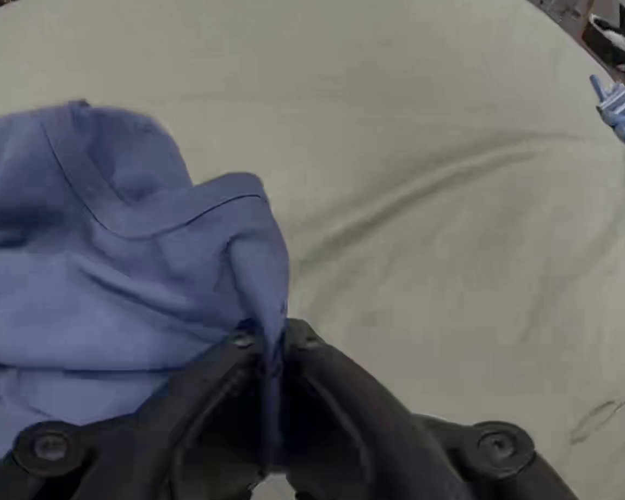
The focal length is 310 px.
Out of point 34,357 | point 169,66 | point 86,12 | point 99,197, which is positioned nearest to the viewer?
point 34,357

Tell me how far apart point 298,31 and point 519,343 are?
1.054 ft

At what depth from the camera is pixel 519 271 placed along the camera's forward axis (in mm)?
167

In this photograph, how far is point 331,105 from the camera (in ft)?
0.689

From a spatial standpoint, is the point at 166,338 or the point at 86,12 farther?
the point at 86,12

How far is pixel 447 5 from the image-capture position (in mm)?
348

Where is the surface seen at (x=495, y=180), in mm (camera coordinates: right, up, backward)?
(132, 42, -194)

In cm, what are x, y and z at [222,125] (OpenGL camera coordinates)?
(-6.1, 8.4, -19.3)

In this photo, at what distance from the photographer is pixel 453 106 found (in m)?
0.224

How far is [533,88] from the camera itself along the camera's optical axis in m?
0.261

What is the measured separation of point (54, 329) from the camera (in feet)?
0.477

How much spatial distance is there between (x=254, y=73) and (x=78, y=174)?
16.3cm

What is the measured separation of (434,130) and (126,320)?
0.805 ft

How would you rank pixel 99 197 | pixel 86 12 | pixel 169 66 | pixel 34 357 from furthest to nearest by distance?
pixel 86 12 > pixel 169 66 > pixel 99 197 > pixel 34 357

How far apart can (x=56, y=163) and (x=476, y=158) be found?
31.6 centimetres

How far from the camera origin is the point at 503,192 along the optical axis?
191mm

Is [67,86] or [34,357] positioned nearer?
[34,357]

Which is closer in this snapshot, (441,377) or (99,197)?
(441,377)

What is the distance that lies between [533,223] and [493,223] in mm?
38

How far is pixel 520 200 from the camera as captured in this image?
0.189 metres

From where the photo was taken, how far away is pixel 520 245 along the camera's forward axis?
6.87 inches

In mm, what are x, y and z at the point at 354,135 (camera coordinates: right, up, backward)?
(30, 76, -198)
